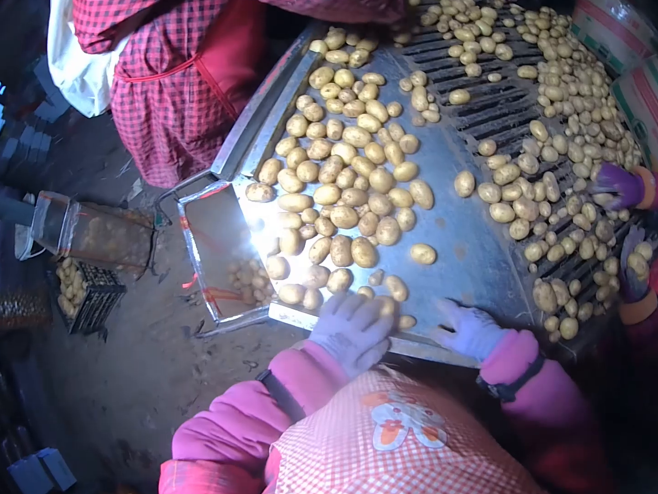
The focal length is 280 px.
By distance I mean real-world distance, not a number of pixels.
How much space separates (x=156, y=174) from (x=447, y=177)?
63.5 cm

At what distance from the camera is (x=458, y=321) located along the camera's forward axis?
36.7 centimetres

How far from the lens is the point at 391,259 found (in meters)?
0.470

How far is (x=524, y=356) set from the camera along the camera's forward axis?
270 millimetres

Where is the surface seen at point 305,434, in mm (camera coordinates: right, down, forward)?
(-27, 185, 234)

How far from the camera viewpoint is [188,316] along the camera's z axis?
49.88 inches

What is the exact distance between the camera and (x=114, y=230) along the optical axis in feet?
3.294

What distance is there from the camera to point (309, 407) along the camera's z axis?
0.311 meters

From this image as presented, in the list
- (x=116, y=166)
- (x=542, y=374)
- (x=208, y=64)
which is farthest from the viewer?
(x=116, y=166)

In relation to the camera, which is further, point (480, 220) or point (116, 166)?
point (116, 166)

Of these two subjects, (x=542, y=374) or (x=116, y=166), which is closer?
(x=542, y=374)

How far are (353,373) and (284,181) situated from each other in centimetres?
32.5

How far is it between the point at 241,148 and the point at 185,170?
20.5cm

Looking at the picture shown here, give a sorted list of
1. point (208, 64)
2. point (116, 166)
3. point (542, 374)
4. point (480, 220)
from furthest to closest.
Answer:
1. point (116, 166)
2. point (480, 220)
3. point (208, 64)
4. point (542, 374)

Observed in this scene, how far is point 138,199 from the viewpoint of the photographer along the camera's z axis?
1327 mm

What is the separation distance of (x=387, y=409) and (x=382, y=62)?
0.620 meters

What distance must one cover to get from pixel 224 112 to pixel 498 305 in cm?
63.4

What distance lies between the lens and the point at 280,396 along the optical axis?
0.308m

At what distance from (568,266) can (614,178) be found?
23.8cm

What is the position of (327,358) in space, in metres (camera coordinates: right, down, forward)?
(-0.004, 0.148, 0.354)

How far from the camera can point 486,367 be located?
1.007ft

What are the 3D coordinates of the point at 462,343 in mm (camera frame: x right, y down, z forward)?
(185, 136, 346)

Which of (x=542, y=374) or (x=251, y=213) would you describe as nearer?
(x=542, y=374)
